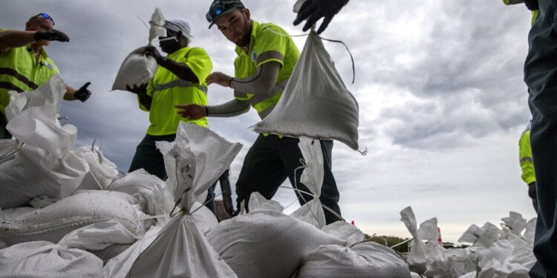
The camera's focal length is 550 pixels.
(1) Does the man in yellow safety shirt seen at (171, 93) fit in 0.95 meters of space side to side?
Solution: Yes
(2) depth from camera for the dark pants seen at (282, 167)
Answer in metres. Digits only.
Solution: 2.76
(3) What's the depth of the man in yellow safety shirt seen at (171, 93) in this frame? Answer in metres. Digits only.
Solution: 3.17
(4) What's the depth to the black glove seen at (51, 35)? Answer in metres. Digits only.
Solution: 3.13
